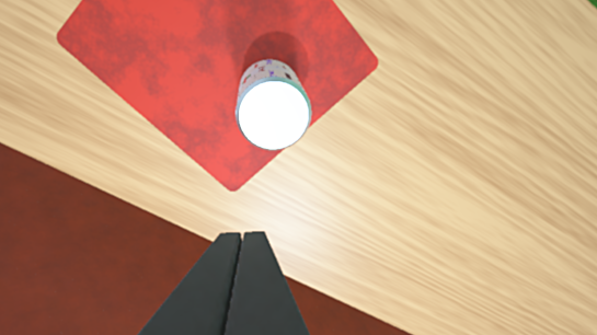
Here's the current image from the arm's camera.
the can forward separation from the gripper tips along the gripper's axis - 24.7 cm
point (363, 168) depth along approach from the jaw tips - 36.2 cm
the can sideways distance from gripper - right 1.3 cm
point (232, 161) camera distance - 48.6 cm
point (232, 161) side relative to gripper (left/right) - left
